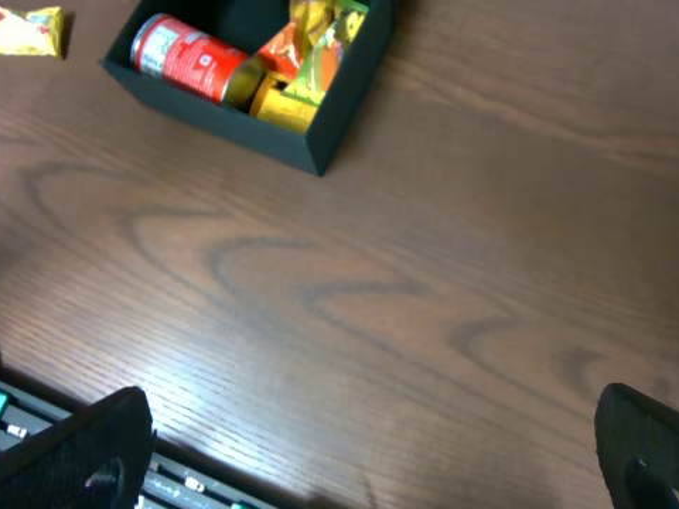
<question>Has pixel [613, 28] got more than 0.8 m of space between it and the camera? (yes/no)</question>
<answer>No.</answer>
<question>Let me know the depth of pixel [470, 393]. Answer in meters.</question>
<answer>Looks like 0.383 m.</answer>
<question>Depth reading at pixel [227, 163] (meters)?</question>
<answer>The camera is 0.451 m from pixel [227, 163].</answer>
<question>I'd like the distance from the camera to pixel [119, 214]. Answer in meters.</question>
<answer>I'd say 0.450 m.</answer>
<question>Distance between pixel [382, 307] and pixel [470, 393] please
Answer in meters.</question>
<answer>Straight line: 0.104 m.</answer>
<question>What distance is pixel [382, 307] from the camera at (meters)?</question>
<answer>Its depth is about 0.406 m.</answer>
<question>How far apart, point to point, are pixel [572, 320] and pixel [235, 192] (meters)?</question>
<answer>approx 0.328 m</answer>
<question>Please report the distance between the lens and pixel [235, 192]. Answer in meters.</question>
<answer>Approximately 0.443 m.</answer>
